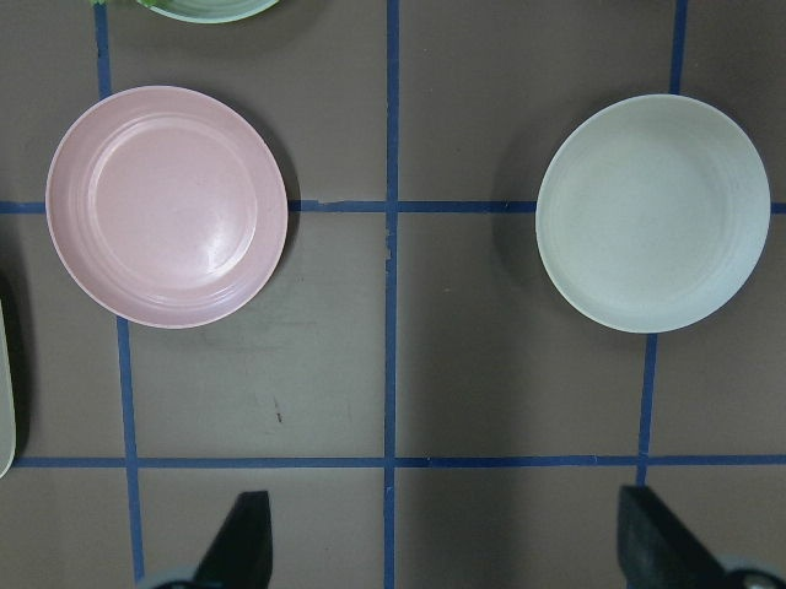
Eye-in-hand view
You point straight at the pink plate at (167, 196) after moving twenty-one centimetres to the left and eleven centimetres up.
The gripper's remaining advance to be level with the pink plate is thirty-five centimetres.
